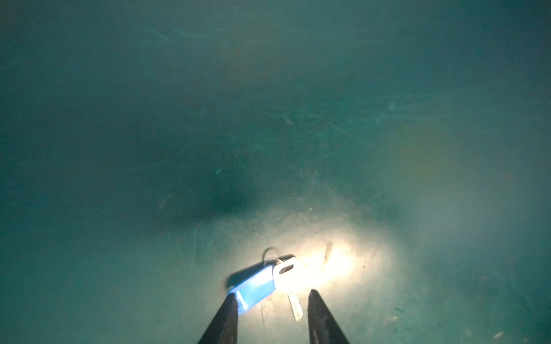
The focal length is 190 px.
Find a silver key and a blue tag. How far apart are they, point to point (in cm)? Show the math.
Silver key: pixel (285, 270), depth ≈ 16.0 cm
Blue tag: pixel (253, 290), depth ≈ 15.5 cm
Offset in the image plane ≈ 2.9 cm
Depth offset = 16.0 - 15.5 = 0.5 cm
Distance = √(offset in the image plane² + depth offset²) = √(2.9² + 0.5²) = 2.9 cm
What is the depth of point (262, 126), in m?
0.147
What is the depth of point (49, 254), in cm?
13.1
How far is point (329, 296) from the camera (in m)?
0.172
